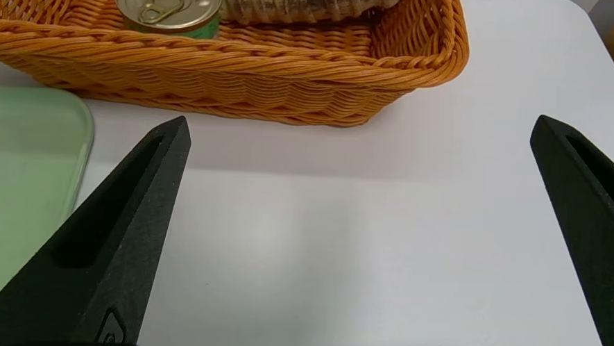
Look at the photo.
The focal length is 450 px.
**Question:** I'd like the distance from the camera to the orange basket seen at (427, 57). A rough figure will do. Say it as you would aloud.
**Answer:** twenty-three centimetres

**Question:** Say which is nearer to the lens: the point at (435, 134) or the point at (170, 266).
**Answer:** the point at (170, 266)

**Question:** Is the point at (533, 308) at less than 62 centimetres from the camera?
**Answer:** yes

**Question:** The point at (198, 331) and the point at (224, 202): which one is nearer to the camera?
**Answer:** the point at (198, 331)

**Question:** Tell me if the point at (25, 152) is beyond 58 centimetres from the camera.
**Answer:** no

